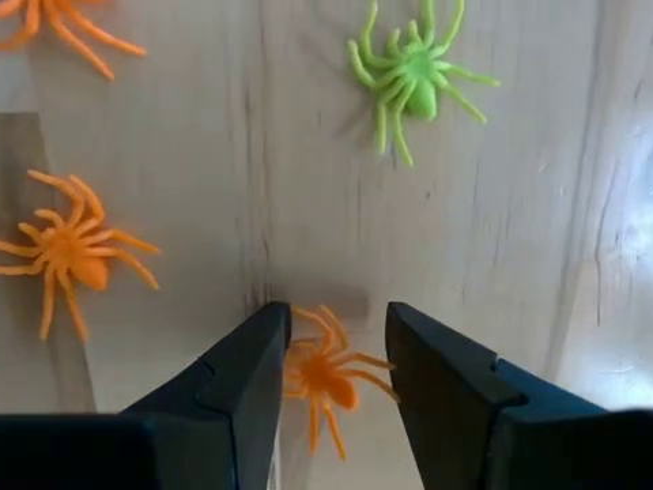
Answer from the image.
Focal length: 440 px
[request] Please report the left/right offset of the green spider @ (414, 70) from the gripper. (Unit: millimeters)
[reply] right 13 mm
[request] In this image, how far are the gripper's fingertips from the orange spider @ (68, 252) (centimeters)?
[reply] 6.2 cm
